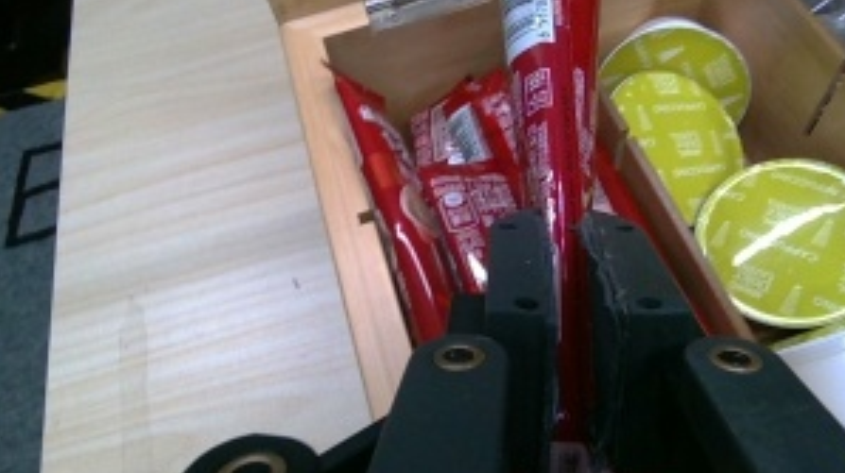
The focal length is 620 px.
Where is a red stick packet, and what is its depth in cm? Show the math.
Location: (389, 168)
Edge pixels: (376, 208), (419, 195)
Size in the image = sqrt((419 - 376)^2 + (208 - 195)^2) = 45 px
Physical size: about 1.1 cm
Distance from the camera = focal length * physical size / size in the image = 620 * 1.1 / 45 = 15.2 cm
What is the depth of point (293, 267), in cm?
23.2
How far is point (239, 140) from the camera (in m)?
0.27
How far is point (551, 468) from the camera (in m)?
0.09
